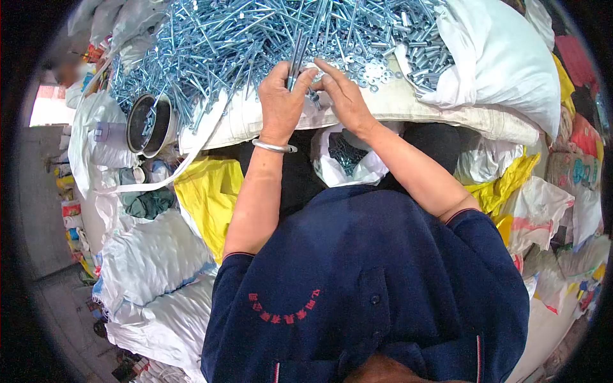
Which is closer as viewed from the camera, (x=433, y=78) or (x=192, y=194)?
(x=433, y=78)

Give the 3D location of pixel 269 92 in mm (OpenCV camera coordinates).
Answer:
(-66, -136, 247)

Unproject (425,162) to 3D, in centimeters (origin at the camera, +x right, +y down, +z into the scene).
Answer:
(18.5, -4.5, 29.4)

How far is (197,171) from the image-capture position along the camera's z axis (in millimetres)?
590

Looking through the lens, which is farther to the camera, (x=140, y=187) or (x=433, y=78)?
(x=140, y=187)

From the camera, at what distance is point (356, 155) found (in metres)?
0.832

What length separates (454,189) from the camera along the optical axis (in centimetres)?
26.9

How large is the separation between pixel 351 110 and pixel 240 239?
272mm

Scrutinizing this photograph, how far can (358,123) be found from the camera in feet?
0.981

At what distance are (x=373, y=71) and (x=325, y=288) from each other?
1.349 ft

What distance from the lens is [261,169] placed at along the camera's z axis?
0.288 metres

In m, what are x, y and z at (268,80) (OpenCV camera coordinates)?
(-0.068, -0.153, 0.241)

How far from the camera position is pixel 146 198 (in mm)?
603

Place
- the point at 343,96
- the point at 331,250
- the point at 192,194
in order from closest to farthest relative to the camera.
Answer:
the point at 331,250 → the point at 343,96 → the point at 192,194

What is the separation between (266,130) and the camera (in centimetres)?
27.9

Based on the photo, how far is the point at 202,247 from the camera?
0.653 m

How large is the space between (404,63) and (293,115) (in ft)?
0.973

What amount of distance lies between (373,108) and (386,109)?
0.027 meters

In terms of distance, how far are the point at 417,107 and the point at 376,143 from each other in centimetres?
15.4

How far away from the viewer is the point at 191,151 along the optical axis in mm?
454

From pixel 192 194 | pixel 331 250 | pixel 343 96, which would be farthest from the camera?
pixel 192 194

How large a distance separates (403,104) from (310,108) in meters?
0.198
